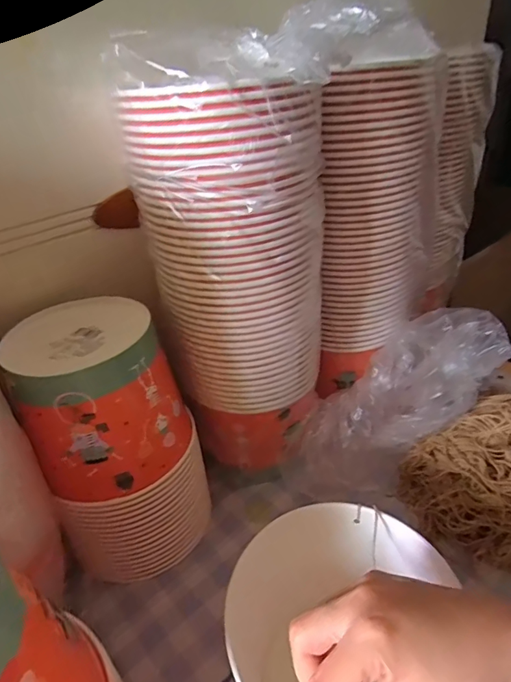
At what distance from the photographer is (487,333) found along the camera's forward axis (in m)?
0.490

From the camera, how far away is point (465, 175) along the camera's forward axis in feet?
1.917

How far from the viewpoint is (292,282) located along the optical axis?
1.333ft

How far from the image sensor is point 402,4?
386 millimetres

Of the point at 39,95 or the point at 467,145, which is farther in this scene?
the point at 467,145

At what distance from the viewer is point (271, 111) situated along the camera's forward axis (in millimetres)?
317

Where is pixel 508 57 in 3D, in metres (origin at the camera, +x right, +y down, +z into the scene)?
(1.028, -1.152, 1.804)

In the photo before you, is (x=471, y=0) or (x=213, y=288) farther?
(x=471, y=0)

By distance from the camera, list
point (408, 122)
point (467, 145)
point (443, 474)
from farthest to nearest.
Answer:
1. point (467, 145)
2. point (443, 474)
3. point (408, 122)

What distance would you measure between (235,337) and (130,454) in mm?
139

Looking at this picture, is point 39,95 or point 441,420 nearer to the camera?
point 39,95

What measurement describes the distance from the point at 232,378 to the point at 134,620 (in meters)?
0.245

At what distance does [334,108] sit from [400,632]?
1.250 ft

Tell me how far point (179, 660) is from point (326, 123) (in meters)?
0.497

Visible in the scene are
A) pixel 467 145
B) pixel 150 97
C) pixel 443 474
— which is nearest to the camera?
pixel 150 97

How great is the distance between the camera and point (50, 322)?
1.351ft

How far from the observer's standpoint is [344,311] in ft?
1.689

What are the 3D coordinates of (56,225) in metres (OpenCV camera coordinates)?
(-0.214, -0.124, 0.477)

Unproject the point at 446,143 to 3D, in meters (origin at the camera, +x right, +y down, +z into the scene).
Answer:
(0.234, -0.242, 0.543)

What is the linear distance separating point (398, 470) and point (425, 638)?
33.4 centimetres

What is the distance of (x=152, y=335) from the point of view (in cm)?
39.7

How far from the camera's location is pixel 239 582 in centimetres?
31.7

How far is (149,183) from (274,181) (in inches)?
4.04
